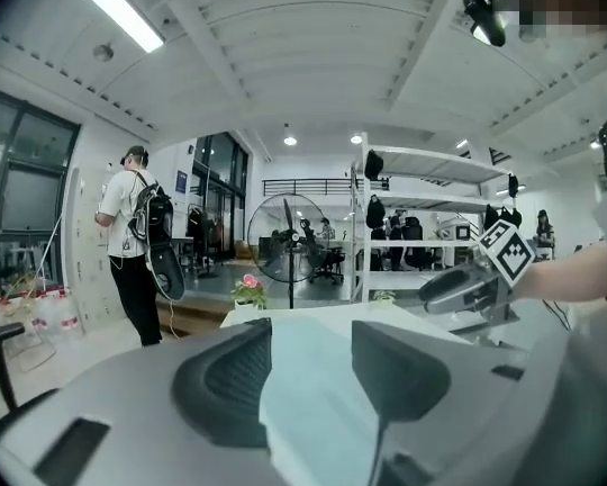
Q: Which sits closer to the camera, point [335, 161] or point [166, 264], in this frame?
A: point [166, 264]
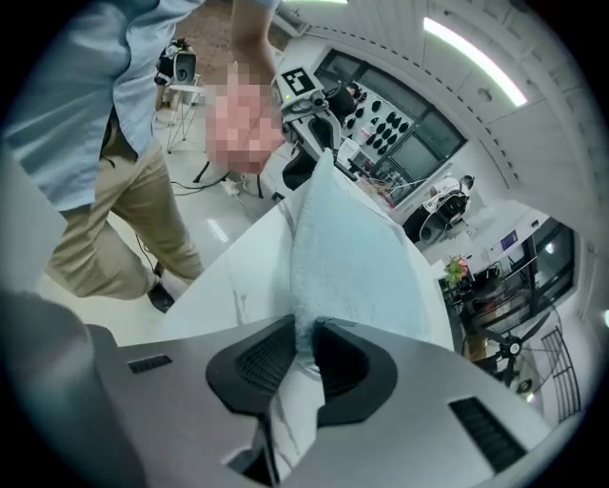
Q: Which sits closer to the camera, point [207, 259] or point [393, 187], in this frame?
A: point [207, 259]
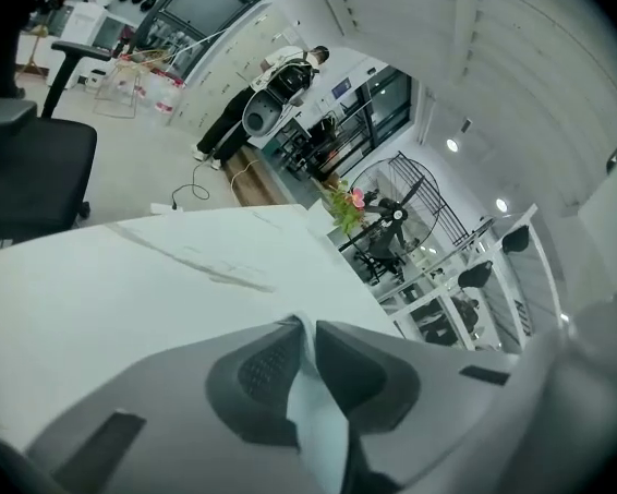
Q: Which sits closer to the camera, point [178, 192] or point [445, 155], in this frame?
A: point [178, 192]
